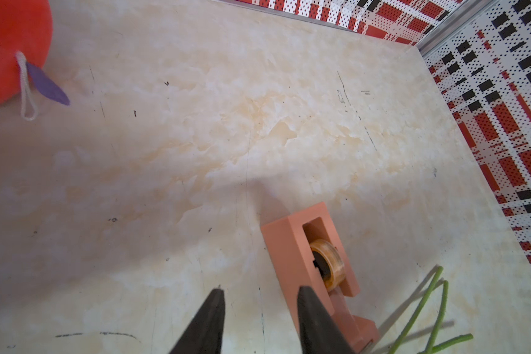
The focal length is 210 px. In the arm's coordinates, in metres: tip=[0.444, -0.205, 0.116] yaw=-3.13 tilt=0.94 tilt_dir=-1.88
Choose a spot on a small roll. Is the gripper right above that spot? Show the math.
Small roll: at (327, 259)
Where the gripper would land: (214, 288)
Gap right in the picture ≈ 0.075 m
Gap up in the picture ≈ 0.020 m
Picture right, in the arm's axes = (cos(yaw), sin(yaw)) = (cos(-3.13), sin(-3.13)) = (-1.000, -0.012)
Picture up, in the arm's axes = (-sin(yaw), cos(yaw)) = (0.012, -1.000)
Move = gap right * picture right + gap up * picture up = 0.075 * (-1.000, -0.012) + 0.020 * (0.012, -1.000) = (-0.075, -0.021) m
New position = tip + move = (0.444, -0.205) + (-0.075, -0.021) = (0.369, -0.226) m
Distance to move = sqrt((-0.075)^2 + (-0.021)^2) = 0.078 m
Lined up (within 0.02 m)? 0.078 >= 0.02, so no
